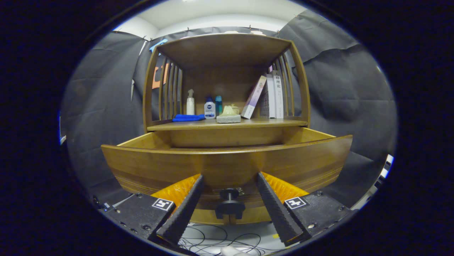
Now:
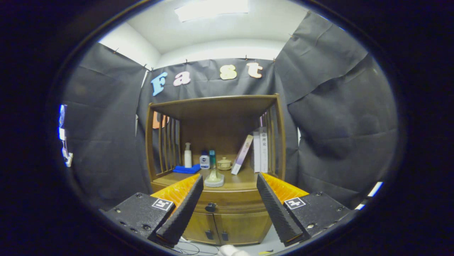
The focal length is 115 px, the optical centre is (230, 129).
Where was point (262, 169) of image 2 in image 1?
[277, 114]
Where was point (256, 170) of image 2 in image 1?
[271, 114]
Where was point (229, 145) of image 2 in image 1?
[237, 92]
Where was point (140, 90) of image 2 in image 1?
[138, 57]
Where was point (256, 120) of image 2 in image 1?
[266, 69]
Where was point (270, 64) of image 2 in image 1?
[273, 35]
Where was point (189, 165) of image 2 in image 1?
[192, 113]
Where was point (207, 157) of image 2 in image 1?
[213, 104]
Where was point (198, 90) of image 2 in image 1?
hidden
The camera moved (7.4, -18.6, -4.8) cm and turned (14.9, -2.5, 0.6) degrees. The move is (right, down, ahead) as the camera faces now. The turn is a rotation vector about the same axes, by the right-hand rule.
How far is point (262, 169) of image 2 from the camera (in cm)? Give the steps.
Same point in image 1: (277, 114)
Lens distortion: too large to triangulate
Depth ≈ 51.8 cm
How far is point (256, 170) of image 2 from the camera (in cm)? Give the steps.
Same point in image 1: (271, 114)
Lens distortion: too large to triangulate
Depth ≈ 52.9 cm
